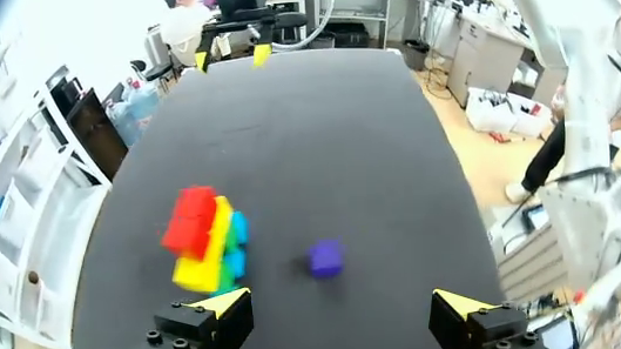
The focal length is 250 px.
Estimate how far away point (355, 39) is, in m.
2.17
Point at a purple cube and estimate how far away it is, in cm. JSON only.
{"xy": [326, 250], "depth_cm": 26.6}
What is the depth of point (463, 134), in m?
1.61
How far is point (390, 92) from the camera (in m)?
0.50
